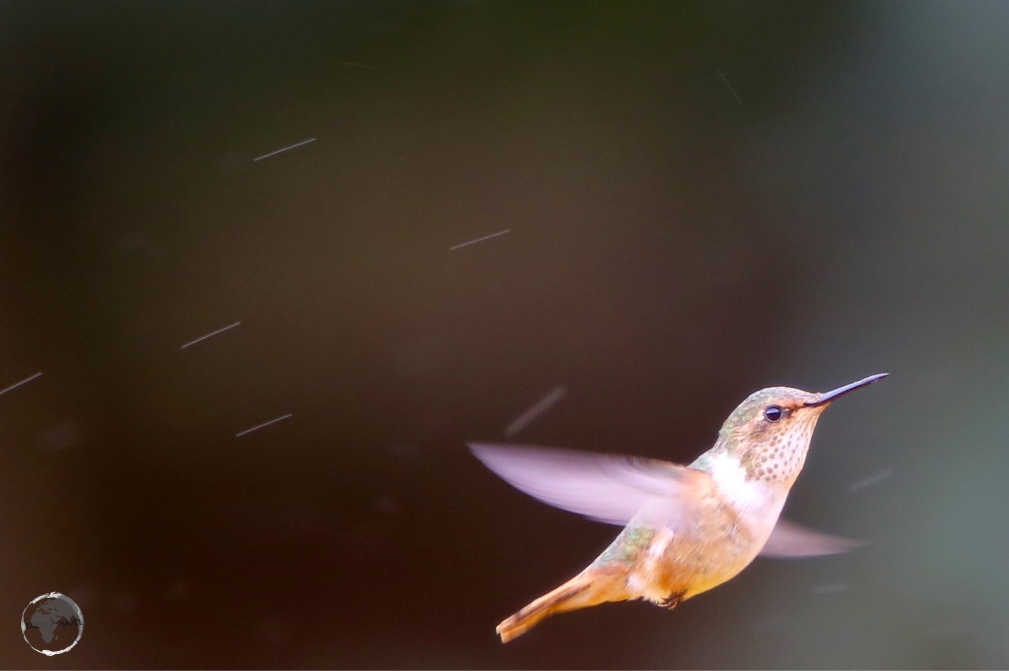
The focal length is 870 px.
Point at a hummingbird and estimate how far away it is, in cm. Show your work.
Location: (678, 506)
Endpoints: (499, 623), (884, 375)
Size in the image = √((884 - 499)² + (623 - 375)²) = 458 px
Real size ≈ 7.8 cm
Distance from the camera = focal length × real size / size in the image = 870 × 7.8 / 458 = 14.8 cm
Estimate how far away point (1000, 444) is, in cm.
16.7
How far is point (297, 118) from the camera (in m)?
0.158
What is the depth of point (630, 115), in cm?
16.3
